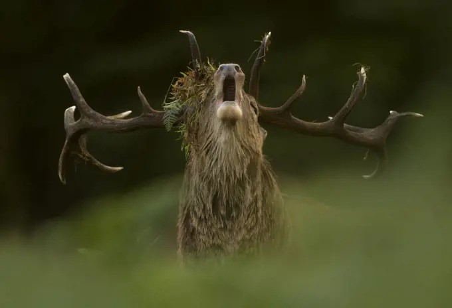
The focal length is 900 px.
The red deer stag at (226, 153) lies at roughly 2348 mm from the camera.
